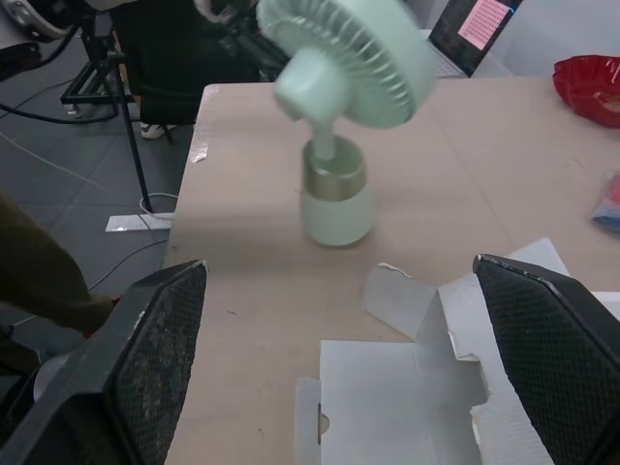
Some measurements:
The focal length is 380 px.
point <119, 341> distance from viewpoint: 6.2 cm
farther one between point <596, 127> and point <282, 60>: Point <596, 127>
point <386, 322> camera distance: 33.6 cm
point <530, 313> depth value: 7.8 cm
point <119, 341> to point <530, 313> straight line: 7.9 cm
